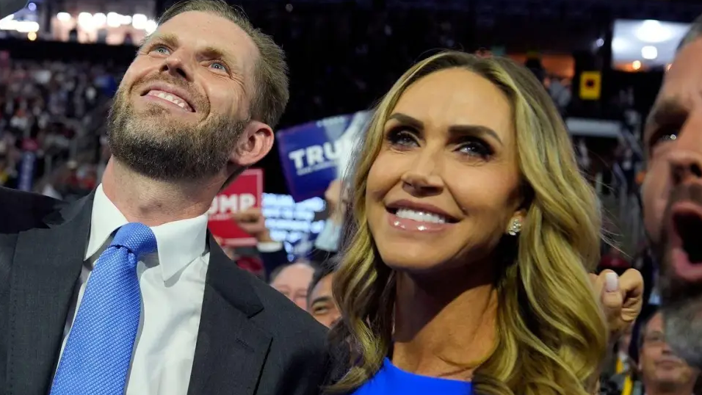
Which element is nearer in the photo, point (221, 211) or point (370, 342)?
point (370, 342)

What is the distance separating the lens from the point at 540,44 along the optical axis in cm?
1933

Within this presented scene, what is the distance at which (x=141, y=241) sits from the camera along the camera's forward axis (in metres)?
1.90

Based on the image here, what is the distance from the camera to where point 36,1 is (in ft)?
61.2

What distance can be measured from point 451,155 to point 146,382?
660 millimetres

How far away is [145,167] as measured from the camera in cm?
201

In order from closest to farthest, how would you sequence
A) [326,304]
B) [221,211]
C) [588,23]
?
[326,304] → [221,211] → [588,23]

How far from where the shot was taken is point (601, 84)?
1579cm

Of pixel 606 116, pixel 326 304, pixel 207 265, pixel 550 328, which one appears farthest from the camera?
pixel 606 116

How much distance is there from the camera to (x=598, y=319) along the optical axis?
171 cm

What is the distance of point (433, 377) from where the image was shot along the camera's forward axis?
67.7 inches

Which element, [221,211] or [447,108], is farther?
[221,211]

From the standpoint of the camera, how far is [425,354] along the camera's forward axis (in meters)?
1.76

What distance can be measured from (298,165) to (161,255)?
498 centimetres

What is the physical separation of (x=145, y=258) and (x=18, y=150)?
14075mm

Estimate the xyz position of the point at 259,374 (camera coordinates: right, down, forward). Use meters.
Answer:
(-0.17, 0.32, 1.89)

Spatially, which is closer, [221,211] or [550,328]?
[550,328]

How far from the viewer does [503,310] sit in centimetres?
177

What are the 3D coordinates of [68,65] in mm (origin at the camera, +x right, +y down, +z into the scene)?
(-4688, -2187, 17621)

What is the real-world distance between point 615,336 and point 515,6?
15.8 metres

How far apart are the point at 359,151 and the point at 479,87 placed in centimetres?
27

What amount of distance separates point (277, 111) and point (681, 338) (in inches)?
59.9

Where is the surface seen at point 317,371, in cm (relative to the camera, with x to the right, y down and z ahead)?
(-6, 34, 201)
